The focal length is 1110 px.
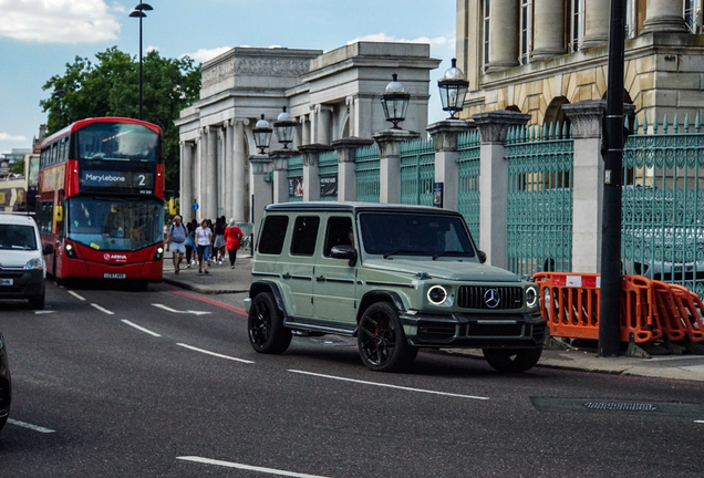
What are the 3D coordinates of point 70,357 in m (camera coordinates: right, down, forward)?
(-3.42, 1.44, 13.41)

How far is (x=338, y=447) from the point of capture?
7.79 metres

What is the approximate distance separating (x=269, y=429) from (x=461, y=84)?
41.5ft

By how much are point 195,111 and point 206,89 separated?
5887mm

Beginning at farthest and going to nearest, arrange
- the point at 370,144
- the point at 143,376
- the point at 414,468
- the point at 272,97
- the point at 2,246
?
the point at 272,97
the point at 370,144
the point at 2,246
the point at 143,376
the point at 414,468

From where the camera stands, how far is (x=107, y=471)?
276 inches

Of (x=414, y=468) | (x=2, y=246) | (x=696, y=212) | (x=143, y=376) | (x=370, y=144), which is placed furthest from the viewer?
(x=370, y=144)

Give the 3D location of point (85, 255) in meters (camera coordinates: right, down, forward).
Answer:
(-6.64, 0.40, 27.58)

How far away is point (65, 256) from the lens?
2745cm

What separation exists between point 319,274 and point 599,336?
3603 millimetres

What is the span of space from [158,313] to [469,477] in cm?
1482

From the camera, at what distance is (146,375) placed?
1176cm

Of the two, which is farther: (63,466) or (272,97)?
(272,97)

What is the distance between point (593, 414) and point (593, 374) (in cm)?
324

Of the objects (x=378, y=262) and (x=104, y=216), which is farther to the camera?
(x=104, y=216)

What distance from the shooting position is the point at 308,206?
1394cm

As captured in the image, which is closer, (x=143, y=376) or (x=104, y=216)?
(x=143, y=376)

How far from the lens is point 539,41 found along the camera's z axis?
3128cm

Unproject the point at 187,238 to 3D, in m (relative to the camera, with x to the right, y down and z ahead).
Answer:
(-5.45, -0.02, 36.66)

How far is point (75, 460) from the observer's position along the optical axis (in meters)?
7.34

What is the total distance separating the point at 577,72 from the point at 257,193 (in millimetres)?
11276

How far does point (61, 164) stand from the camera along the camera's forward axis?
2841 cm

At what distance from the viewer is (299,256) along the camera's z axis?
1382cm
